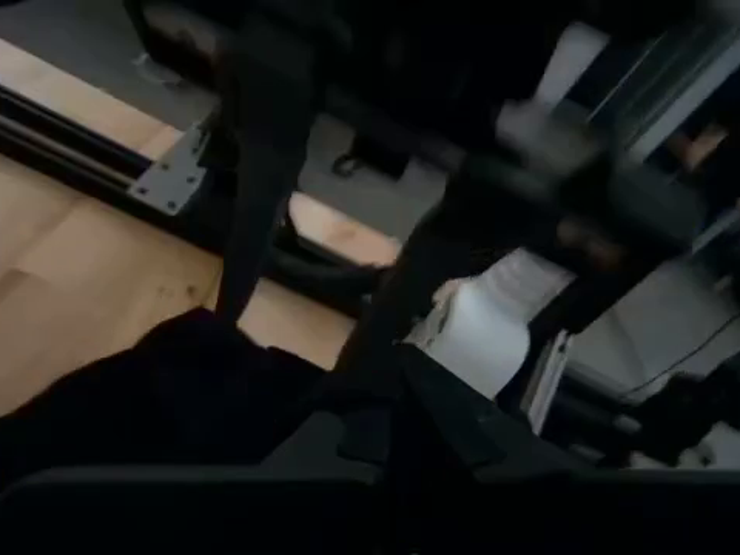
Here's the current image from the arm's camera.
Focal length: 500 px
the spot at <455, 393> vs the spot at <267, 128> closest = spot at <455, 393>
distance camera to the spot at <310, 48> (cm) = 14.1
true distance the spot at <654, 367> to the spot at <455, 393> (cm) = 330.8
